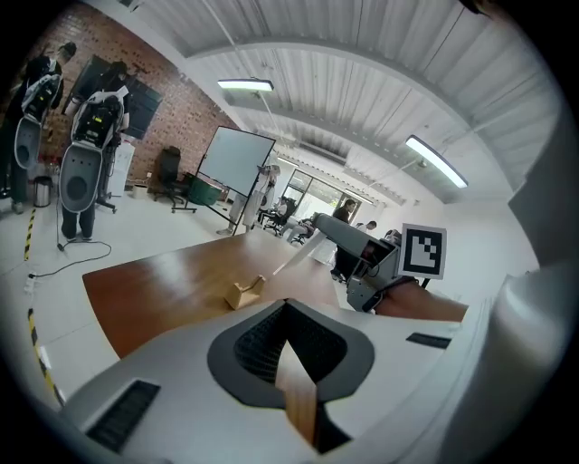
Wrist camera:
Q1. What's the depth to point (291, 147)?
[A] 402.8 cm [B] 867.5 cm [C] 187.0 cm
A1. A

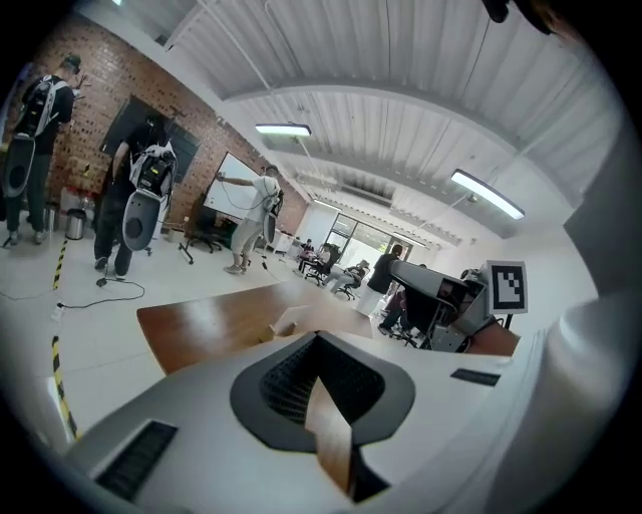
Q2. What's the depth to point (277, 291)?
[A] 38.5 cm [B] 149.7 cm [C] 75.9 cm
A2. C

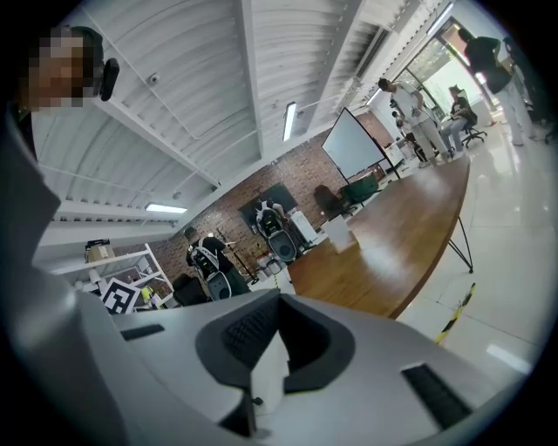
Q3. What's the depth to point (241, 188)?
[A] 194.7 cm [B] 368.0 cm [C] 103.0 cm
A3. B

